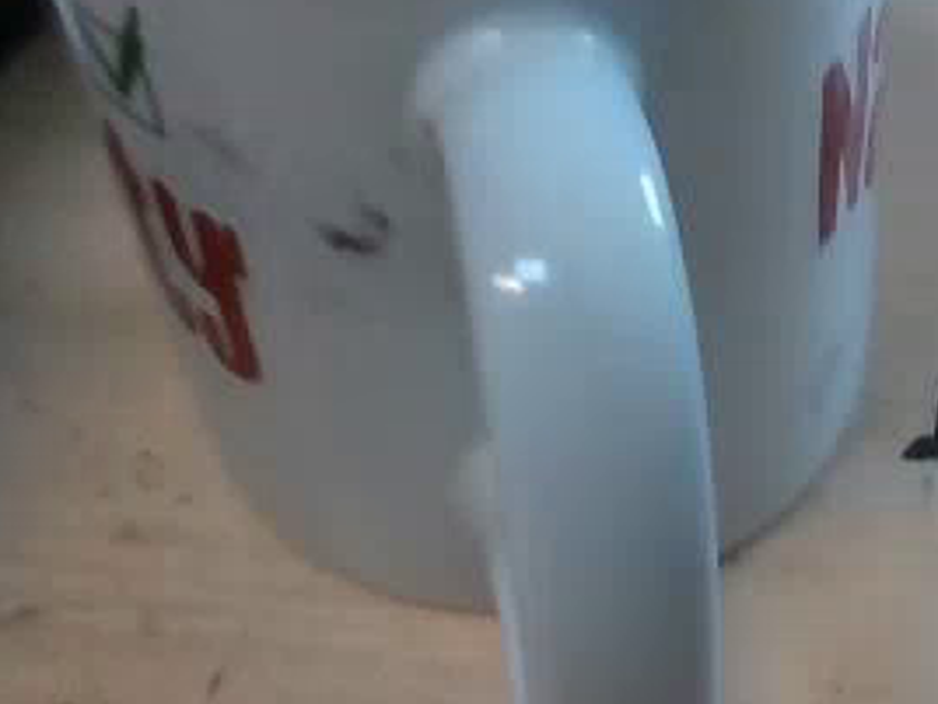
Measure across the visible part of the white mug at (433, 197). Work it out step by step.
Actual size: about 7.5 cm
Edges: (124, 197), (869, 197)
Size in pixels = 869 - 124 = 745 px
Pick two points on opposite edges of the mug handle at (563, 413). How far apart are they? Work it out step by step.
Actual size: about 1.6 cm
Edges: (488, 425), (703, 392)
Size in pixels = sqrt((703 - 488)^2 + (425 - 392)^2) = 218 px
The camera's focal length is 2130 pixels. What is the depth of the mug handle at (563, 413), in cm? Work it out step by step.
Depth = focal length * actual size / size in pixels = 2130 * 1.6 / 218 = 15.6 cm
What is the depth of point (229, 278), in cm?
20.3
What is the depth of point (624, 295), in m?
0.159
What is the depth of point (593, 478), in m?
0.161
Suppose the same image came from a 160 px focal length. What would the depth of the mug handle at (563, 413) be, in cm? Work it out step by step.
Depth = focal length * actual size / size in pixels = 160 * 1.6 / 218 = 1.2 cm
